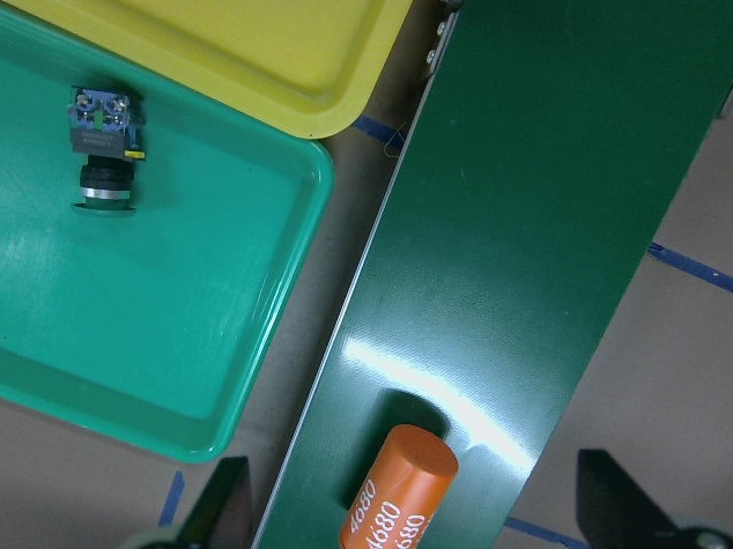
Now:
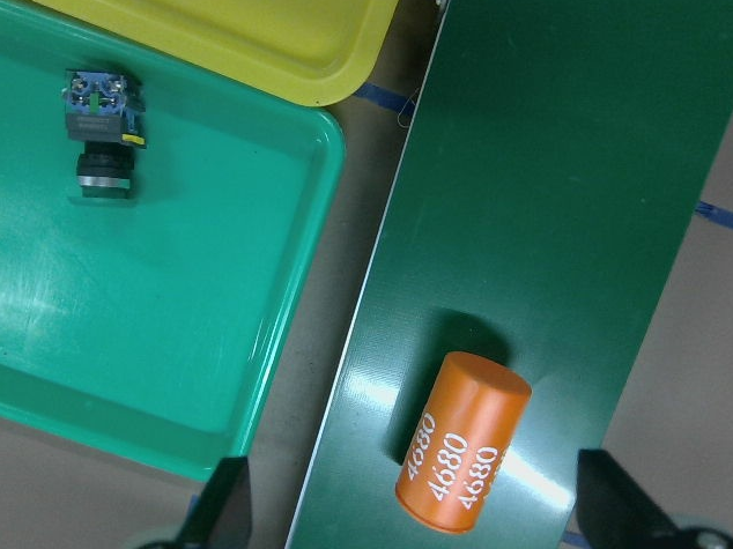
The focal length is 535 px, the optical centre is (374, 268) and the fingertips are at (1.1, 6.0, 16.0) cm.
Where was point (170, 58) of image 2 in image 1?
[172, 82]
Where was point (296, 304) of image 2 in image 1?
[281, 313]
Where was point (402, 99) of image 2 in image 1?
[390, 131]
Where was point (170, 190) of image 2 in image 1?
[167, 198]
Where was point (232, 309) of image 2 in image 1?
[222, 310]
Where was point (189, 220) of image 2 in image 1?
[184, 228]
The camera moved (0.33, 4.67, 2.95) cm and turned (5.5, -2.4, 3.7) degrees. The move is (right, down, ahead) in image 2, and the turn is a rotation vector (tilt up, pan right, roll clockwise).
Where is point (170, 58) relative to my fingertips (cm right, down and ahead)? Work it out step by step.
Same point in image 1: (172, 82)
Lens distortion: small
Corrected for the turn = (172, 82) rotated by (-5.5, 2.4, -3.7) degrees = (193, 152)
Disparity in y = 152 - 58 = 94 px
Pixels from centre = 152 - 268 = -116 px
Depth = (focal length * move down - pixels from centre * move ahead) / disparity = (535 * 4.67 - (-116) * 2.95) / 94 = (2498.45 - (-342.2)) / 94 = 2840.65 / 94 = 30.2 cm
Right of the camera = (x - centre x) * depth / focal length = (170 - 374) * 30.2 / 535 = -11.5 cm
Down from the camera = (y - centre y) * depth / focal length = (58 - 268) * 30.2 / 535 = -11.9 cm
From the fingertips = (right, down, depth) - fingertips = (-11.5, -11.9, 30.2) - (1.1, 6.0, 16.0) = (-12.6, -17.9, 14.2) cm
Would closing now pinch that exact spot? no
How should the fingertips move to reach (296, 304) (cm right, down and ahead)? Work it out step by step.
Same point in image 1: (281, 313)
Lens distortion: small
Corrected for the turn = (281, 313) rotated by (-5.5, 2.4, -3.7) degrees = (308, 370)
Disparity in y = 370 - 304 = 66 px
Pixels from centre = 370 - 268 = 102 px
Depth = (focal length * move down - pixels from centre * move ahead) / disparity = (535 * 4.67 - 102 * 2.95) / 66 = (2498.45 - 300.9) / 66 = 2197.55 / 66 = 33.3 cm
Right of the camera = (x - centre x) * depth / focal length = (296 - 374) * 33.3 / 535 = -4.9 cm
Down from the camera = (y - centre y) * depth / focal length = (304 - 268) * 33.3 / 535 = 2.2 cm
From the fingertips = (right, down, depth) - fingertips = (-4.9, 2.2, 33.3) - (1.1, 6.0, 16.0) = (-6.0, -3.8, 17.3) cm
Would closing now pinch that exact spot? no
